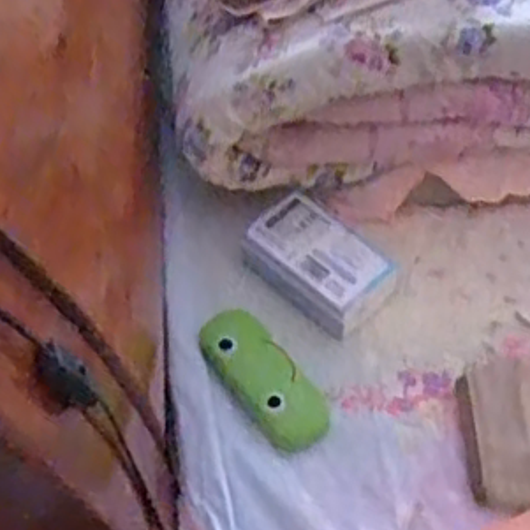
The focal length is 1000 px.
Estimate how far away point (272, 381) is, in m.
0.95
